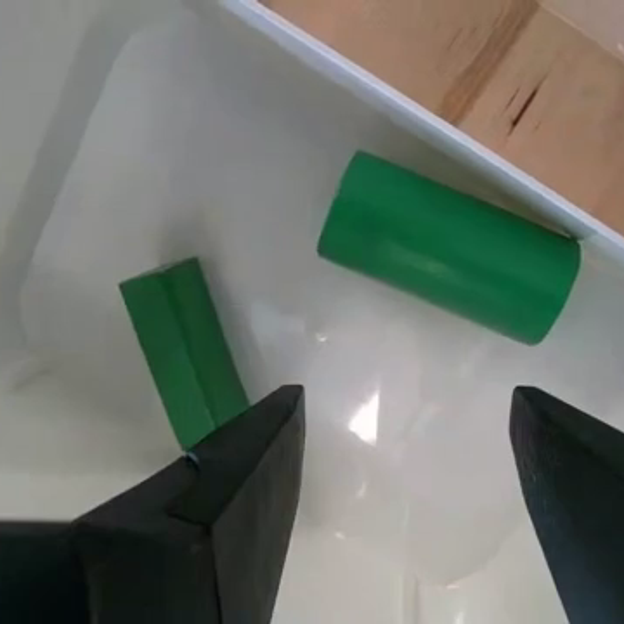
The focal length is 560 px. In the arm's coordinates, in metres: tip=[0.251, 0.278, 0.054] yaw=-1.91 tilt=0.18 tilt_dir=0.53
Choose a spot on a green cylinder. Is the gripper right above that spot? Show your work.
Green cylinder: at (418, 234)
Spot straight below the gripper: (429, 332)
Offset right in the image ≈ -0.003 m
Offset up in the image ≈ 0.032 m
Image right, in the arm's axes = (cos(yaw), sin(yaw)) = (cos(-1.91), sin(-1.91)) = (-0.333, -0.943)
Image up, in the arm's axes = (-sin(yaw), cos(yaw)) = (0.943, -0.333)
Move = offset right × image right + offset up × image up = -0.003 × (-0.333, -0.943) + 0.032 × (0.943, -0.333) = (0.031, -0.008) m
Goal = tip + move = (0.251, 0.278) + (0.031, -0.008) = (0.282, 0.270) m
Length of the move = √(0.031² + (-0.008)²) = 0.032 m
Lined up (within 0.02 m)? 0.032 ≥ 0.02, so no
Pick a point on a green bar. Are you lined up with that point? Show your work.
Green bar: at (167, 297)
Spot straight below the gripper: (429, 332)
Offset right in the image ≈ -0.070 m
Offset up in the image ≈ 0.015 m
Image right, in the arm's axes = (cos(yaw), sin(yaw)) = (cos(-1.91), sin(-1.91)) = (-0.333, -0.943)
Image up, in the arm's axes = (-sin(yaw), cos(yaw)) = (0.943, -0.333)
Move = offset right × image right + offset up × image up = -0.070 × (-0.333, -0.943) + 0.015 × (0.943, -0.333) = (0.037, 0.061) m
Goal = tip + move = (0.251, 0.278) + (0.037, 0.061) = (0.288, 0.339) m
Length of the move = √(0.037² + 0.061²) = 0.071 m
Lined up (within 0.02 m)? 0.071 ≥ 0.02, so no
